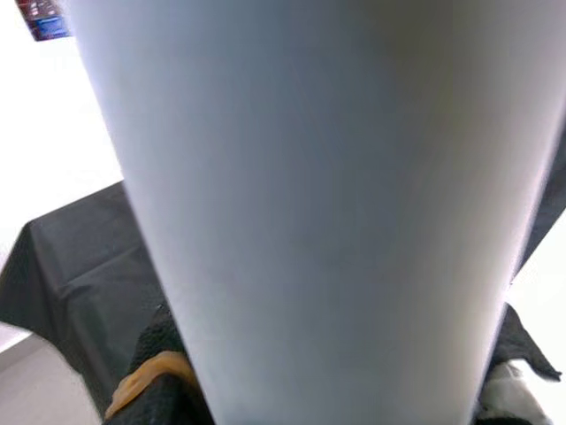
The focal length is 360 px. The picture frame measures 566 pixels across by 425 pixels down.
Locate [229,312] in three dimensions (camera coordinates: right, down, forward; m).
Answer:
(-0.008, 0.016, 0.055)

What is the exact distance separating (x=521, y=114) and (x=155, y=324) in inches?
2.61

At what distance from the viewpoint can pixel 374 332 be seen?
0.05 metres

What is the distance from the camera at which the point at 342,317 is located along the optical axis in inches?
2.05

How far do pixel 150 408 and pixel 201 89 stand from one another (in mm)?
54

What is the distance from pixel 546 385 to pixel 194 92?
7.1 centimetres

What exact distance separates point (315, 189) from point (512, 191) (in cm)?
2.6

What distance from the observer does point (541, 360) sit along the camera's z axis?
6.2cm

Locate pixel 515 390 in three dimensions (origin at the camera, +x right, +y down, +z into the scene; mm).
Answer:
(40, 31, 62)

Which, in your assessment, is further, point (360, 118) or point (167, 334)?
point (167, 334)

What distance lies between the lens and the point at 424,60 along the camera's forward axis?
0.121 feet

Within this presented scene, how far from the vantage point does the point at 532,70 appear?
39 mm

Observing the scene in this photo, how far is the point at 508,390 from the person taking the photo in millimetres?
62

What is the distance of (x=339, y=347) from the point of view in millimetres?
55

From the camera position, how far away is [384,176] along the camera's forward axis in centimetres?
4.2

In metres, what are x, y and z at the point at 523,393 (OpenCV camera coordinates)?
(0.041, 0.031, 0.061)

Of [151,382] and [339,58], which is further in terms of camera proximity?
[151,382]

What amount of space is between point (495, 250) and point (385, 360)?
0.02 metres

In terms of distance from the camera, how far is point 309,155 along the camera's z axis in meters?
0.04

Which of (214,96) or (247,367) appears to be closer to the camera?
(214,96)
